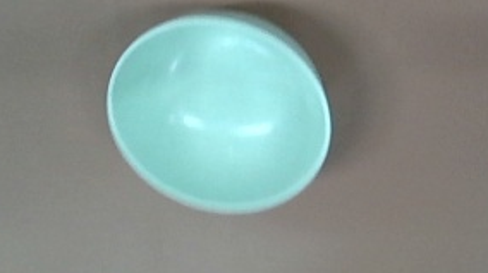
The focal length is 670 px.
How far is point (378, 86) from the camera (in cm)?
43.4
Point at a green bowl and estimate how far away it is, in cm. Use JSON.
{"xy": [217, 98], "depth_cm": 44.4}
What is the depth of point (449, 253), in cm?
49.8
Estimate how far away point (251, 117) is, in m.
0.447
